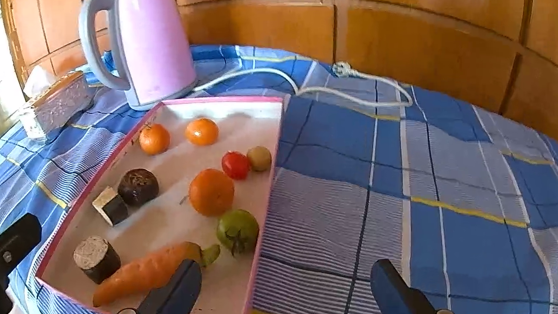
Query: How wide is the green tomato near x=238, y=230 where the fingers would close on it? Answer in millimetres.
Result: Looks like 31 mm.
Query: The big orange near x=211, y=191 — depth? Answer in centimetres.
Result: It's 21.1 cm away.
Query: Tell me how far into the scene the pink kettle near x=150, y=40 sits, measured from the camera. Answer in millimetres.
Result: Around 330 mm.
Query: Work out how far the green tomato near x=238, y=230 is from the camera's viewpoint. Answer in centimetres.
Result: 18.3 cm, roughly.
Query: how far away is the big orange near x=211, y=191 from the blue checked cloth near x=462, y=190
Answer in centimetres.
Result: Close to 26.9 cm.
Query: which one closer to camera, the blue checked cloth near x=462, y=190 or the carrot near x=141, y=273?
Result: The carrot, I think.
